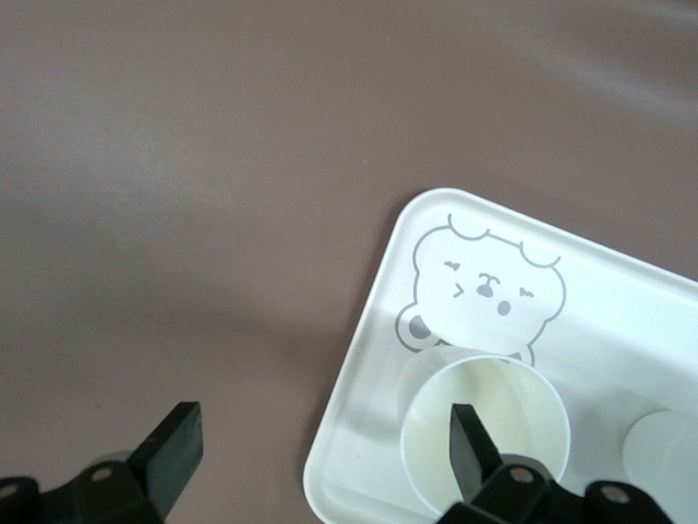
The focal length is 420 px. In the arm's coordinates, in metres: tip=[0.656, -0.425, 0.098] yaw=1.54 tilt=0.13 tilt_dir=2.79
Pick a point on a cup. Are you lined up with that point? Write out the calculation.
Cup: pixel (519, 408)
Spot straight below the gripper: (329, 371)
Error right in the image: about 0.101 m
Error up in the image: about -0.013 m
Image right, in the arm's axes = (cos(yaw), sin(yaw)) = (cos(1.54), sin(1.54)) = (0.031, 1.000)
Image up, in the arm's axes = (-sin(yaw), cos(yaw)) = (-1.000, 0.031)
Move = error right * image right + error up * image up = 0.101 * (0.031, 1.000) + (-0.013) * (-1.000, 0.031) = (0.016, 0.101) m
Target = tip + move = (0.656, -0.425) + (0.016, 0.101) = (0.672, -0.324) m
Distance to move = sqrt(0.016^2 + 0.101^2) = 0.102 m
Lined up (within 0.02 m)? 0.102 >= 0.02, so no
